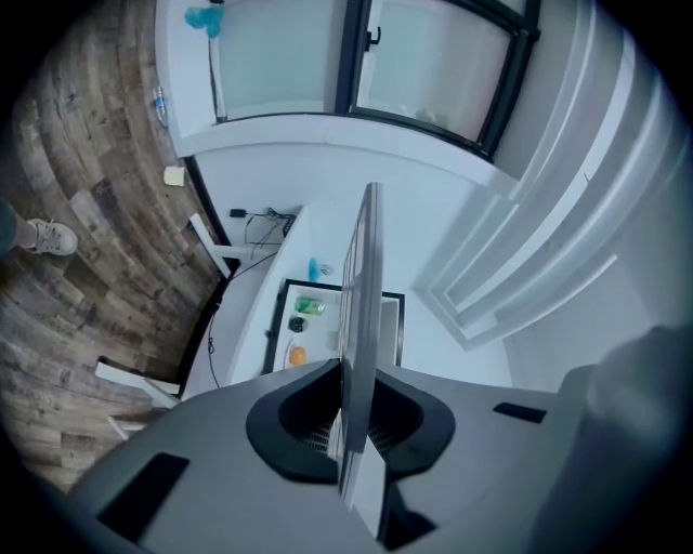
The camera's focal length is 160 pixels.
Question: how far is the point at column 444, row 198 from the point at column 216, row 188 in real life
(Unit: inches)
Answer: 51.7 inches.

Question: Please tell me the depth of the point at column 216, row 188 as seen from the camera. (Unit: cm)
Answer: 75.3 centimeters.

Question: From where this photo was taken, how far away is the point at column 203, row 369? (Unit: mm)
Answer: 790 millimeters.

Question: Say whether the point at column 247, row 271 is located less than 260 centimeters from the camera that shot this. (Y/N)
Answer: Y.

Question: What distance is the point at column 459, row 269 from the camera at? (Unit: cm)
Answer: 113.2 centimeters.

